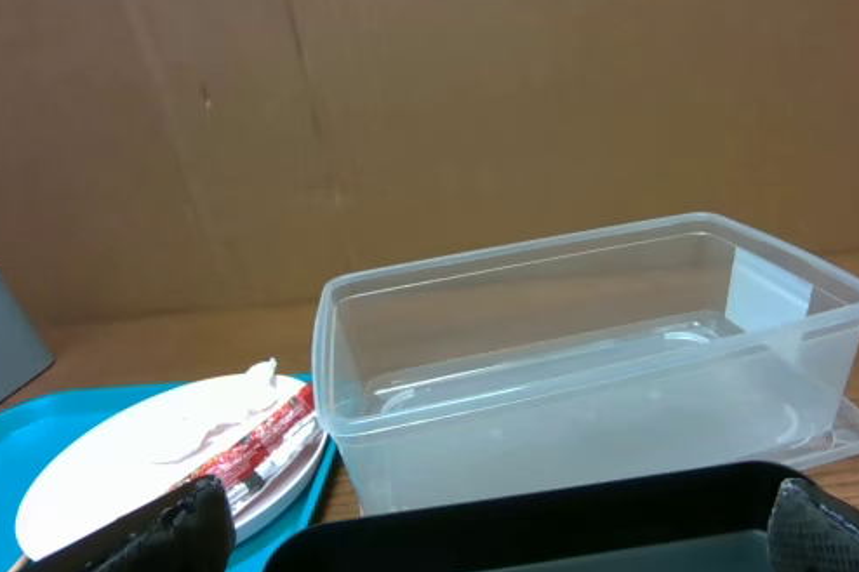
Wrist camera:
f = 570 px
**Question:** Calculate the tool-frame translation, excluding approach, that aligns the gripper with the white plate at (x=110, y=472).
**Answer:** left 266 mm, down 193 mm

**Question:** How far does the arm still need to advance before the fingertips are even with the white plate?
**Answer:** 225 mm

